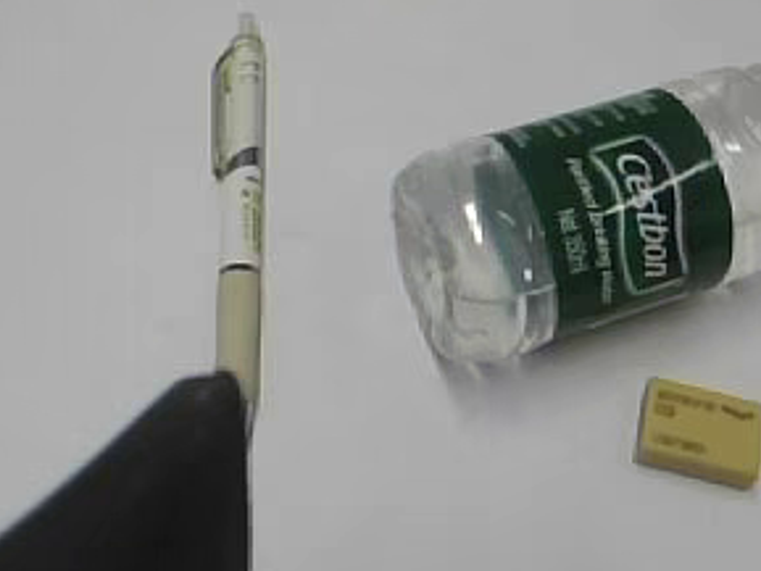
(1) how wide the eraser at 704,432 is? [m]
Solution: 0.023
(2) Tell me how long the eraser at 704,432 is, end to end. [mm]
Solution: 33
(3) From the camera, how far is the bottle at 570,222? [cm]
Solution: 33.1
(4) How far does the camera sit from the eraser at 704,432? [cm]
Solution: 35.0
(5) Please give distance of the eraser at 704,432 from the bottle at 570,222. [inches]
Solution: 2.8
